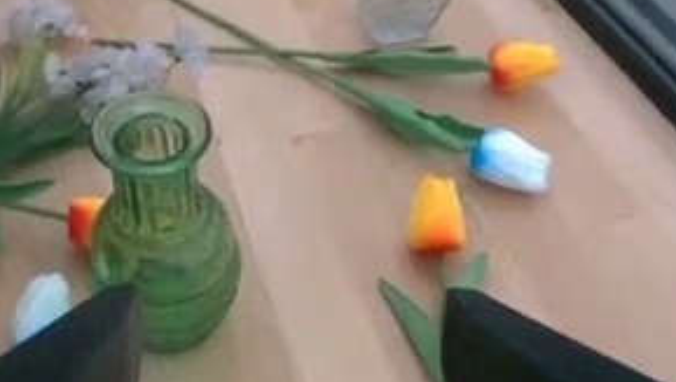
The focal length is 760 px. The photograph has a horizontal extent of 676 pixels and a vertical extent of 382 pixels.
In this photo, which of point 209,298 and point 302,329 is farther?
point 302,329

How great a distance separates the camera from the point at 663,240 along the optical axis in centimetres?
46.8

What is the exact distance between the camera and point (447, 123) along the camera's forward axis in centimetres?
50.1

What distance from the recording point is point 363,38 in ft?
1.878

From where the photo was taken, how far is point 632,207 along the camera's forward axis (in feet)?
1.584

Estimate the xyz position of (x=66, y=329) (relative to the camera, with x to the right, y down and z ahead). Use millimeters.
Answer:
(-31, 16, 83)

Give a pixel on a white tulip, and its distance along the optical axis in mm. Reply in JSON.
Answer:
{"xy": [511, 160], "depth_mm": 467}

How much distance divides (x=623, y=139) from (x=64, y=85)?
1.201 ft

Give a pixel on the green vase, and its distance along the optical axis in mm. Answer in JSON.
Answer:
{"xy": [155, 226], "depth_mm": 318}

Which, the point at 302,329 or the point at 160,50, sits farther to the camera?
the point at 160,50

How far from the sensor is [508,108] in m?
0.534

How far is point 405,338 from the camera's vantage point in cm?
40.1

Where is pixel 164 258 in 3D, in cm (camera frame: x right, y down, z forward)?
(-7.7, 3.0, 32.6)

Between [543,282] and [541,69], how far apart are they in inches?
6.34

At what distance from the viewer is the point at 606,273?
44.6 centimetres

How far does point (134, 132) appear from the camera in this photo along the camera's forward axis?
305 mm

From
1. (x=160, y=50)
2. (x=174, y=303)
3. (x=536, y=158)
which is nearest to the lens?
(x=174, y=303)

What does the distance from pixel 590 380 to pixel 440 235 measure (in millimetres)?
345

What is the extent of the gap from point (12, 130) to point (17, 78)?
0.155 ft
